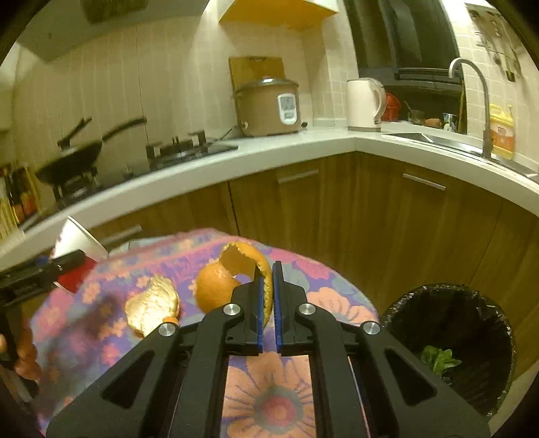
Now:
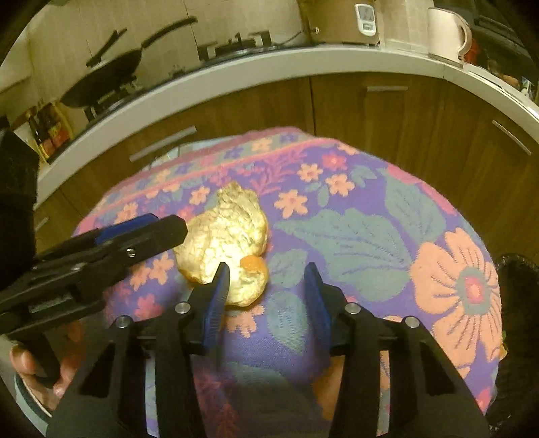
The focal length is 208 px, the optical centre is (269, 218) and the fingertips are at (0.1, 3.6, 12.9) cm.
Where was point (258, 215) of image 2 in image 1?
[173, 293]
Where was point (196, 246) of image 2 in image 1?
[139, 312]
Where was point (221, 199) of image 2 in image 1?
[152, 284]
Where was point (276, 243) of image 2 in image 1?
[187, 310]
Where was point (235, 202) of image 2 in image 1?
[160, 285]
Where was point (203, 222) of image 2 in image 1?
[142, 297]
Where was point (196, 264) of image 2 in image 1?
[139, 322]
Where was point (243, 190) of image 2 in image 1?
[164, 279]
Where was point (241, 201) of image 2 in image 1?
[163, 285]
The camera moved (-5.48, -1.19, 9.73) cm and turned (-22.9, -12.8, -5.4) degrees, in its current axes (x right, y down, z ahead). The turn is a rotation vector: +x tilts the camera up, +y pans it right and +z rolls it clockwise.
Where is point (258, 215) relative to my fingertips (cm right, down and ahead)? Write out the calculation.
Match in image 1: (173, 293)
Lens distortion: too large to triangulate
Depth ≈ 14.6 cm
Right of the camera = (x - centre x) × depth / focal length = (258 - 269) × 14.6 / 208 = -0.8 cm
Down from the camera = (y - centre y) × depth / focal length = (215 - 218) × 14.6 / 208 = -0.2 cm
Offset = (right, down, depth) - fingertips = (-0.8, -0.2, 14.6) - (0.1, 3.6, 12.9) = (-0.9, -3.8, 1.7) cm
Between the fingers? no
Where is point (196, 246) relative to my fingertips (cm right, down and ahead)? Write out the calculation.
Match in image 1: (139, 312)
Lens distortion: too large to triangulate
Depth ≈ 14.2 cm
Right of the camera ≈ -5.2 cm
Down from the camera ≈ 2.0 cm
Offset = (right, down, depth) - fingertips = (-5.2, 2.0, 14.2) - (0.1, 3.6, 12.9) = (-5.3, -1.6, 1.3) cm
Between the fingers? no
